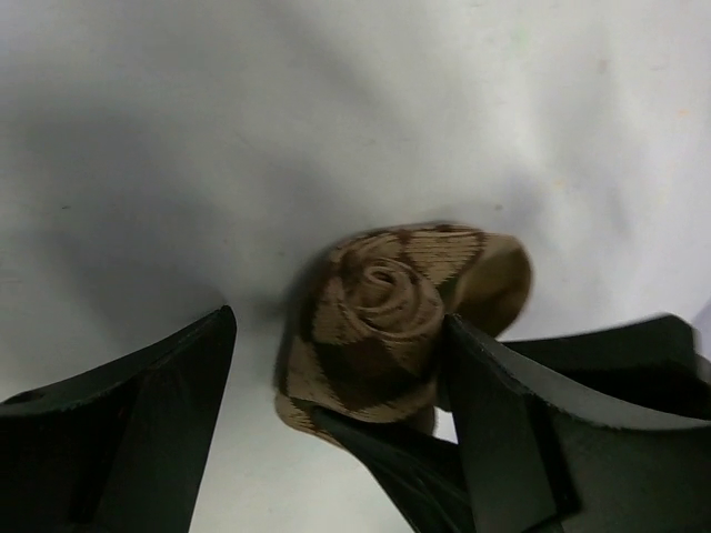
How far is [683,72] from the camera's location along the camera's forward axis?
9.34 inches

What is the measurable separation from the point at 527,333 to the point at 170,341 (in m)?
0.27

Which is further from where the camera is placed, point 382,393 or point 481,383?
point 382,393

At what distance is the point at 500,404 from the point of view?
0.09m

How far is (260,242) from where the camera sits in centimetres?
14.3

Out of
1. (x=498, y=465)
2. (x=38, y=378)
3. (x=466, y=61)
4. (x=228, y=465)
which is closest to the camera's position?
(x=498, y=465)

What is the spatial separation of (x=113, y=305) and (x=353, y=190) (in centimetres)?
8.4

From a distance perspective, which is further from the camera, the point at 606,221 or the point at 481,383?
the point at 606,221

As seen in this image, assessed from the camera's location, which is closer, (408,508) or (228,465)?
(408,508)

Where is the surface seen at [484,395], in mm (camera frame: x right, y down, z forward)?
(30, 29, 100)

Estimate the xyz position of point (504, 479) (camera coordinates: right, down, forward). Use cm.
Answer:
(3.0, 4.2, 8.7)

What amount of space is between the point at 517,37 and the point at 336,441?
168 millimetres

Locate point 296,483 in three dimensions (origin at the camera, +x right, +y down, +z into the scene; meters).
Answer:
(-0.033, 0.121, 0.243)

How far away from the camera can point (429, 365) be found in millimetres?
155

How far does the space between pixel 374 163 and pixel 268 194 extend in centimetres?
4.0

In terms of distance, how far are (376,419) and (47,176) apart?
0.395 feet

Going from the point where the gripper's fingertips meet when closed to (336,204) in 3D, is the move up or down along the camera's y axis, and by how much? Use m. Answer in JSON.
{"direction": "up", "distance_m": 0.040}

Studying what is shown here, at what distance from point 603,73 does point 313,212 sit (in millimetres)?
155

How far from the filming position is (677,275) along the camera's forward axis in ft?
1.51

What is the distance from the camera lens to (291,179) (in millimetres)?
137

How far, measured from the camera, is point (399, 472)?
0.16 meters

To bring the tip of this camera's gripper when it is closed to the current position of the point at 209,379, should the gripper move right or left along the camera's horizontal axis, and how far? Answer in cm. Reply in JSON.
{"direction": "left", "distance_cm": 3.6}

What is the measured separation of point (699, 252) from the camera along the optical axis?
0.46 m

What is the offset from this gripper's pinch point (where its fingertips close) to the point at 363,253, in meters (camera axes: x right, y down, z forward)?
(0.010, -0.023, 0.009)

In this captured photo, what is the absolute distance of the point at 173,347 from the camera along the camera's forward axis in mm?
106

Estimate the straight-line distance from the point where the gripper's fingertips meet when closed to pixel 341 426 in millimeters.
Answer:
43

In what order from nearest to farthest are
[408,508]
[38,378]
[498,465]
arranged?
1. [498,465]
2. [38,378]
3. [408,508]
